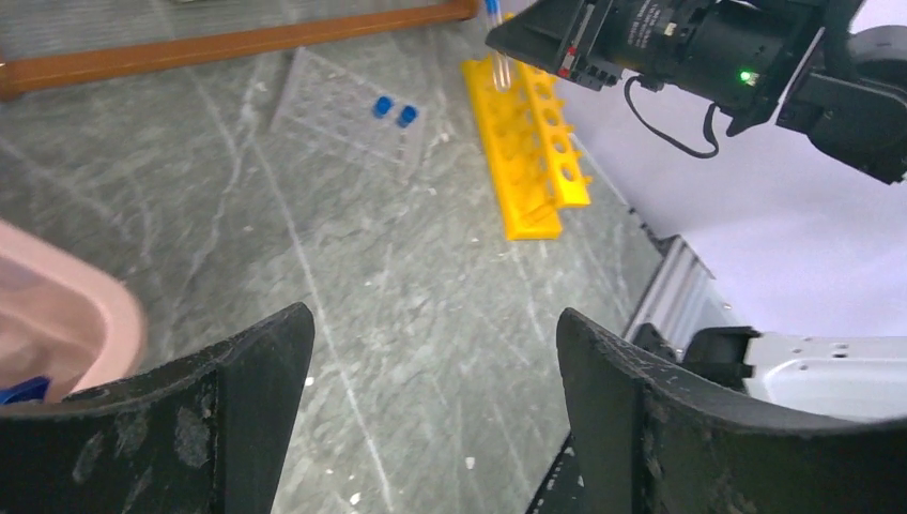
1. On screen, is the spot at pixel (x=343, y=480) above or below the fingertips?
The spot at pixel (x=343, y=480) appears below the fingertips in the photo.
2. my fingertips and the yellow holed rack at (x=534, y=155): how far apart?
The yellow holed rack is located 383mm from the end effector's fingertips.
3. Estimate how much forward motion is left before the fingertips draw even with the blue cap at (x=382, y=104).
In the pointing direction, the distance still to close between the jaws and the blue cap at (x=382, y=104) is 255mm.
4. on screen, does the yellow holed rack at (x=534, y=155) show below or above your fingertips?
The yellow holed rack at (x=534, y=155) appears above the fingertips in the photo.
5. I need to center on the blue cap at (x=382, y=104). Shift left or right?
In this image, the blue cap at (x=382, y=104) sits on the gripper's left.
